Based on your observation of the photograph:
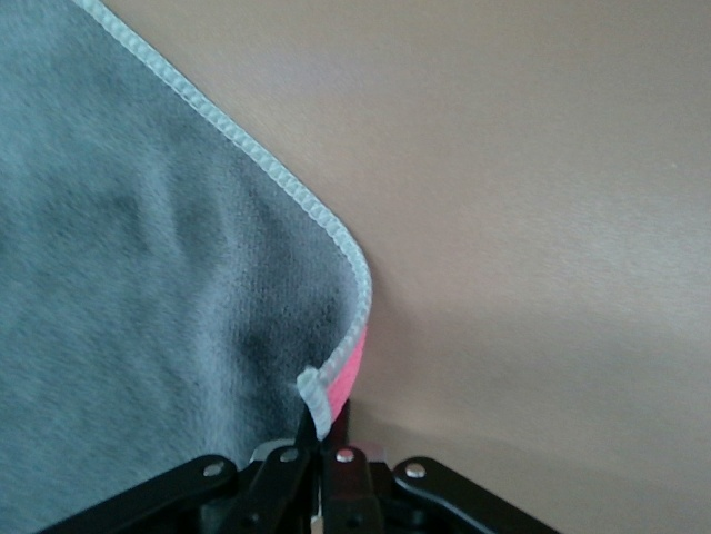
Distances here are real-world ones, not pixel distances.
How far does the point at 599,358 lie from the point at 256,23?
16.7cm

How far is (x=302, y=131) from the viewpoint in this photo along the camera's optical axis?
148mm

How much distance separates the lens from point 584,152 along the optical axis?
14.6 cm

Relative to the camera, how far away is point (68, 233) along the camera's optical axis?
157 mm

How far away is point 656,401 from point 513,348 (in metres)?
0.054

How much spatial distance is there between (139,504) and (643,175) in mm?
178

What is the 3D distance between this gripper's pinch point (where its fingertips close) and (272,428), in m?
0.023

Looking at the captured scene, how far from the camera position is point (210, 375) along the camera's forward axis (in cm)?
15.3

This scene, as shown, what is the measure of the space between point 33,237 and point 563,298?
0.631ft

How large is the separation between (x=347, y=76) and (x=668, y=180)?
0.116 metres

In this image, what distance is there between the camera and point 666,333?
0.149 metres

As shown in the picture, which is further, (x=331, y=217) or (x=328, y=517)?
(x=331, y=217)

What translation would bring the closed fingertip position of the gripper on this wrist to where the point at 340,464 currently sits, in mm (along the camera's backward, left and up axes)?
(50, -6, 8)

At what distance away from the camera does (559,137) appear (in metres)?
0.146

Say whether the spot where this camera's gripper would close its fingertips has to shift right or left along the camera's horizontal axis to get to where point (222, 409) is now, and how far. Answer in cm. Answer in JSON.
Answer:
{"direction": "left", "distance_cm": 3.7}

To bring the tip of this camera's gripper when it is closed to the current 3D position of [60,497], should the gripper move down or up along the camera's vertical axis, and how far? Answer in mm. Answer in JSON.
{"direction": "down", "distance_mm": 24}

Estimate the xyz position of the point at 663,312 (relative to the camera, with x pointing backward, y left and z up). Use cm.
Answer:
(-14.8, -10.6, -1.5)

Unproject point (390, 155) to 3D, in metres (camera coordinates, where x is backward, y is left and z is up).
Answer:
(-0.148, -0.011, 0.039)

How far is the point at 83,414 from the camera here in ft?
0.513

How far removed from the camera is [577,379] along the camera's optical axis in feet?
0.495

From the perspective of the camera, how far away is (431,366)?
152mm

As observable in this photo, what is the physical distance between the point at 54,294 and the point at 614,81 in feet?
0.697

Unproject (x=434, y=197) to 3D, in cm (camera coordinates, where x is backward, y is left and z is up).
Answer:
(-14.9, -2.6, 2.5)

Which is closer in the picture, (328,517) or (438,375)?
(328,517)

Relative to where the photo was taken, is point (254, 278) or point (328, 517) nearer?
point (328, 517)
